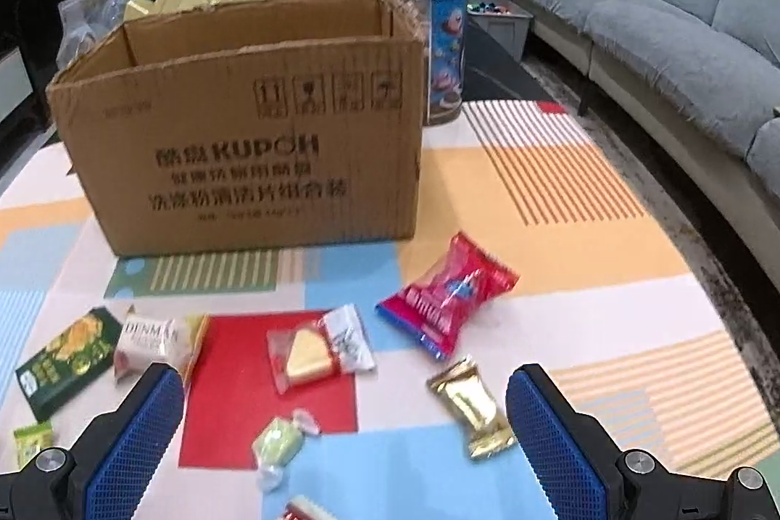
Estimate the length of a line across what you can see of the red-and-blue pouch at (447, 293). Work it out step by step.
Physical size: about 6.6 cm
Edges: (411, 335), (485, 252)
Size in pixels = sqrt((485 - 411)^2 + (335 - 252)^2) = 111 px
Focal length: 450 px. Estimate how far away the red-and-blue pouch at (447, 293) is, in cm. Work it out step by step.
Depth = focal length * physical size / size in pixels = 450 * 6.6 / 111 = 26.8 cm
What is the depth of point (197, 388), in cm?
24.1
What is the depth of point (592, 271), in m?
0.289
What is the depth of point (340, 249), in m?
0.320
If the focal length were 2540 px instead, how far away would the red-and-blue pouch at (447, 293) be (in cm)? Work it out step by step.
Depth = focal length * physical size / size in pixels = 2540 * 6.6 / 111 = 151.0 cm
